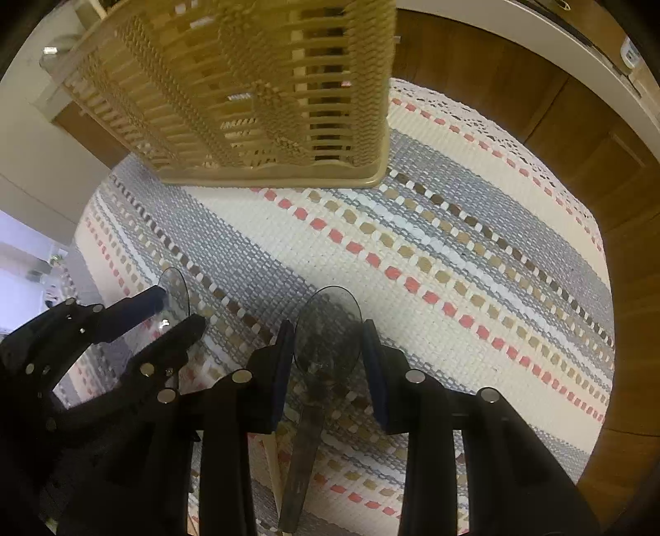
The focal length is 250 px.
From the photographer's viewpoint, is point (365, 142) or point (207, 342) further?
point (207, 342)

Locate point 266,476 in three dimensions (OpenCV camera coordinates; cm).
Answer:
(-3.9, 12.9, 11.5)

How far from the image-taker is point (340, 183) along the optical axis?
0.149 metres

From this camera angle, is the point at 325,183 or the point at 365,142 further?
the point at 325,183

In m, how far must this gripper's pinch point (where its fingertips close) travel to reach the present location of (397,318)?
0.037

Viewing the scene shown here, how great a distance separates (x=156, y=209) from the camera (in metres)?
0.170

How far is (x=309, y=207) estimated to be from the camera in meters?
0.153

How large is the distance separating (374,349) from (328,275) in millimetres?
55

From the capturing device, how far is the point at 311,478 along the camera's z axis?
0.113m

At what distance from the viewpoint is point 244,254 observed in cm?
15.0

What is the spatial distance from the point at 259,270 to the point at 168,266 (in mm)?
74

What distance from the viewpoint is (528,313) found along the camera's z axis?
120 mm

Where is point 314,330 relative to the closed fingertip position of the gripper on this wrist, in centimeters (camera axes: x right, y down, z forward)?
(-0.8, -0.3, 0.5)

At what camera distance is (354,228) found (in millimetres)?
146

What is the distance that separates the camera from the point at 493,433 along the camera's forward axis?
0.049m

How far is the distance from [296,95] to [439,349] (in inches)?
5.60

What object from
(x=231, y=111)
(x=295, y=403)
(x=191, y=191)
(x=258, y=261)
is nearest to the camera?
(x=231, y=111)

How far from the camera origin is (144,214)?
17.2 cm

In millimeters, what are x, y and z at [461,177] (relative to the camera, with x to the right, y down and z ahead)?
(89, -61, 146)

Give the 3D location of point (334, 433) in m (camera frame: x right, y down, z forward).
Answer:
(0.003, 0.091, 0.119)

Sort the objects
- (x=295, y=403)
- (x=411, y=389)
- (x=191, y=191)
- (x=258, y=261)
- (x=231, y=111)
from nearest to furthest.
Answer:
(x=411, y=389)
(x=231, y=111)
(x=295, y=403)
(x=258, y=261)
(x=191, y=191)

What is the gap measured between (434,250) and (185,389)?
0.589 feet

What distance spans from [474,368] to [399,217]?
0.099 m

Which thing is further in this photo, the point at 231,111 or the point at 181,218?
the point at 181,218

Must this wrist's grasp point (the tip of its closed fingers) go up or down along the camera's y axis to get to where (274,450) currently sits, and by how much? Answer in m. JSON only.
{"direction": "down", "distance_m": 0.070}

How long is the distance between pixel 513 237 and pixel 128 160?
0.356 meters

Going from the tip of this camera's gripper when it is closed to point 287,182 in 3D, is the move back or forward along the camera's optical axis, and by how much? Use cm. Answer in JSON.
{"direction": "forward", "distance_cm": 2.5}
